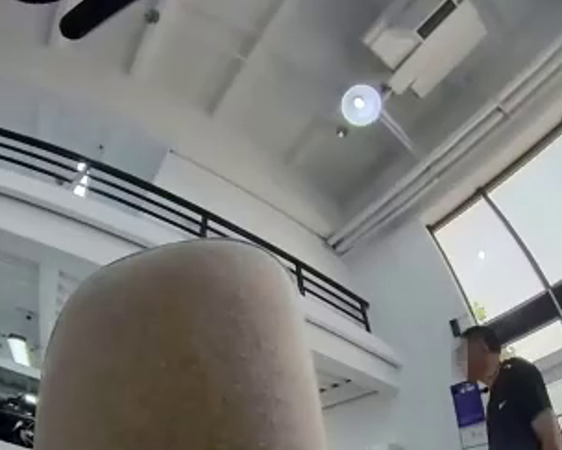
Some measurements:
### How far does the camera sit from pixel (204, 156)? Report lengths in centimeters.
390.6

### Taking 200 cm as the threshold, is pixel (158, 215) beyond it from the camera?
yes

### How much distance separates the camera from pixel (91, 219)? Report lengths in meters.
1.605

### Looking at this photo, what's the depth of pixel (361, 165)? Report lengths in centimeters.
509.0

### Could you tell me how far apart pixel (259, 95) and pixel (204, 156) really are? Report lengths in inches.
50.4

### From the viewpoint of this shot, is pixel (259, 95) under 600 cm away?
yes

